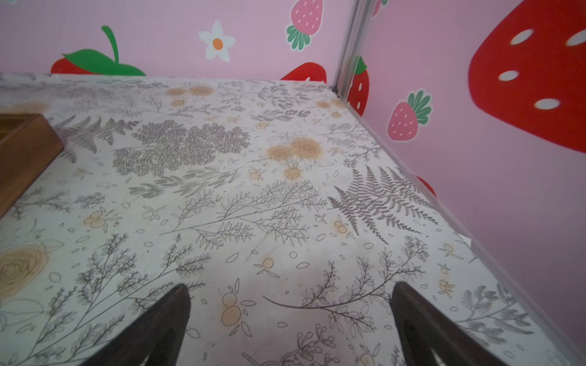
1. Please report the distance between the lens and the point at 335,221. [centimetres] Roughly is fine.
21
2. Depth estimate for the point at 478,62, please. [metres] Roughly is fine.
0.24
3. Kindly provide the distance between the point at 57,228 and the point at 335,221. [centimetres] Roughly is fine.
24
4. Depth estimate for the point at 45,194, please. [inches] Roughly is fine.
7
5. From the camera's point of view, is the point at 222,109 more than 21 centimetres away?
Yes.
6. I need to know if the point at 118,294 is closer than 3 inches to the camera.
No.
